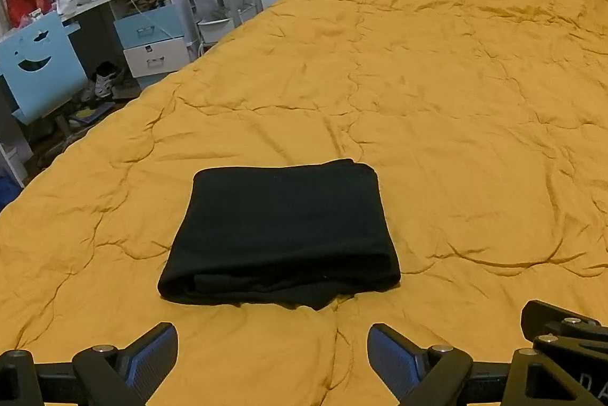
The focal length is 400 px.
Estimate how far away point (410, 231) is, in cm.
43.9
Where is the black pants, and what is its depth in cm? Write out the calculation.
Position in the image: (280, 233)
Opposite edges: (171, 245), (388, 231)
Size in pixels = sqrt((388 - 171)^2 + (245 - 231)^2) = 217 px
Physical size: about 23.7 cm
Distance = focal length * physical size / size in pixels = 400 * 23.7 / 217 = 43.7 cm
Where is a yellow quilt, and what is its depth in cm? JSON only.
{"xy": [455, 104], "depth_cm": 63.4}
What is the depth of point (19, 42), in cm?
137.2
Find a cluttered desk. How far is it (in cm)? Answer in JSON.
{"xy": [96, 5], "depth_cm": 170.8}
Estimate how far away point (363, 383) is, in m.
0.300
